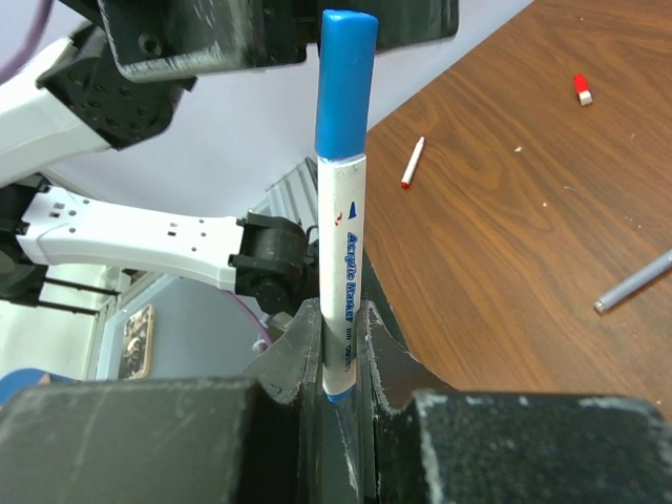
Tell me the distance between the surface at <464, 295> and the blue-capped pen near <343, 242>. About 34 cm.
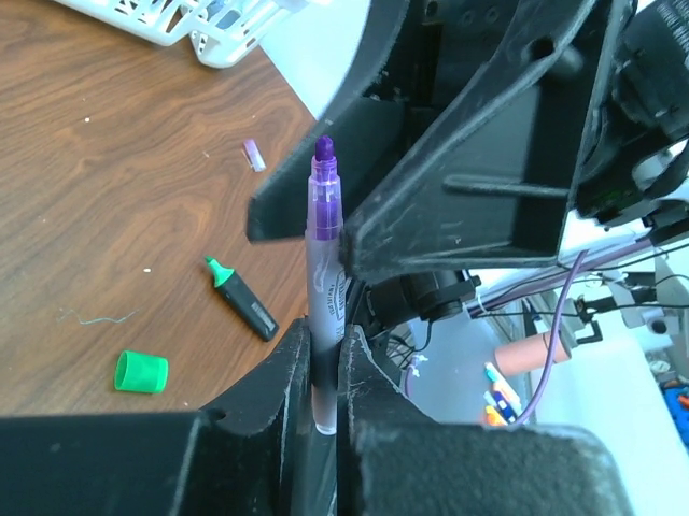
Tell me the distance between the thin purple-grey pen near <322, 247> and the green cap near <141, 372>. About 24 cm.
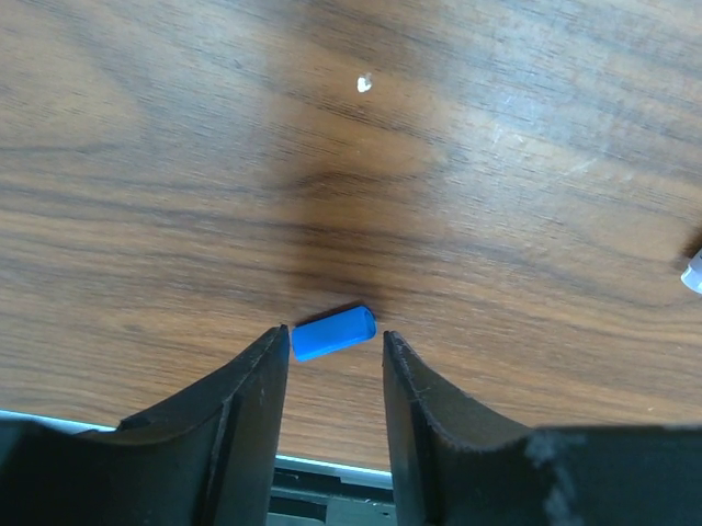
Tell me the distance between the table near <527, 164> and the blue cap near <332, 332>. About 9 cm.
